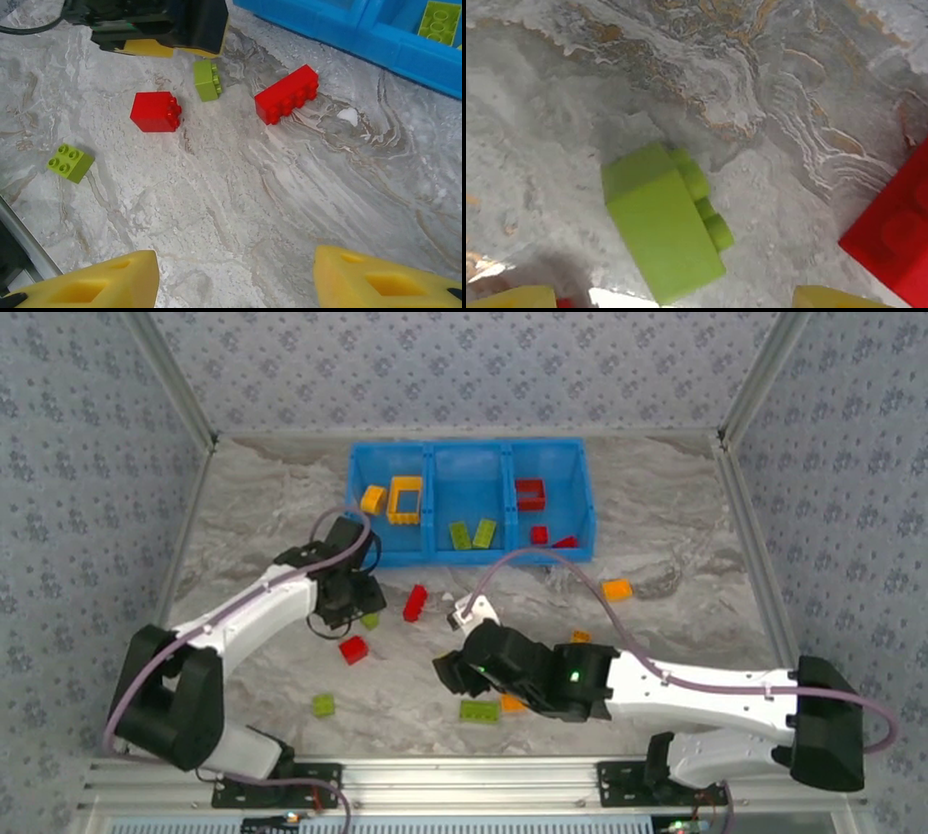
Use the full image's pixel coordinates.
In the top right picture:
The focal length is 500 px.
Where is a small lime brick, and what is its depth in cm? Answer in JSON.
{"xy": [667, 221], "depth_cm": 11.9}
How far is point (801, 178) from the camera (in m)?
0.158
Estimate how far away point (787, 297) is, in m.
0.165
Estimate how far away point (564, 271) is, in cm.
15.1
